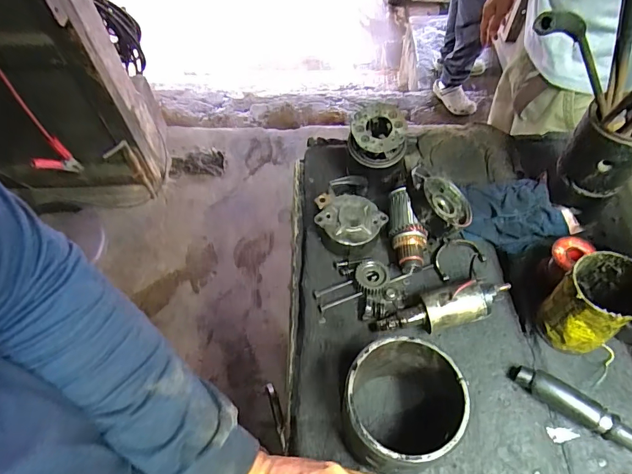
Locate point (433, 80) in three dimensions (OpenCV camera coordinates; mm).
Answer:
(662, -881, 2337)

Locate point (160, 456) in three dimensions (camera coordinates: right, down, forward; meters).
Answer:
(-0.117, 0.166, 0.325)

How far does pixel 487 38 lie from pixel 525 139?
1.615 feet

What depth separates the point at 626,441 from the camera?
0.412 metres

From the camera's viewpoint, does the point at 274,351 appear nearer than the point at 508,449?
No

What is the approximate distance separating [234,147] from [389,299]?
55.81 inches

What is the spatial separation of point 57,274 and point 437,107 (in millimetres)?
2223

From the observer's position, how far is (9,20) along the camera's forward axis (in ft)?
3.673

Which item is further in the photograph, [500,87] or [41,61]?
[41,61]

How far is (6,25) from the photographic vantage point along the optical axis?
113.5 cm

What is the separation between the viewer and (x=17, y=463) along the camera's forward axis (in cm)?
22.0

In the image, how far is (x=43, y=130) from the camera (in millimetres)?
1287

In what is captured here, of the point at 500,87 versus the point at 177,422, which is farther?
the point at 500,87

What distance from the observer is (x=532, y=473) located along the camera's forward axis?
0.424 m

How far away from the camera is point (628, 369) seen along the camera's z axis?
468mm

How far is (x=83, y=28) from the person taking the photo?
1.147 metres

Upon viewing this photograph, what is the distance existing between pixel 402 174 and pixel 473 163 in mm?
121

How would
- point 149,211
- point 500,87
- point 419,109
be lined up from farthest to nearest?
point 419,109 > point 149,211 > point 500,87

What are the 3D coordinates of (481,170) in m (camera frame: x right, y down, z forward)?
(0.247, -0.100, 0.618)

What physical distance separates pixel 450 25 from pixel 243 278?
5.775 ft

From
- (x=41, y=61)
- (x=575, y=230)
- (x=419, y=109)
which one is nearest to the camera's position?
(x=575, y=230)

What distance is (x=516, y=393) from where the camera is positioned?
464 millimetres

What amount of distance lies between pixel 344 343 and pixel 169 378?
0.224 meters
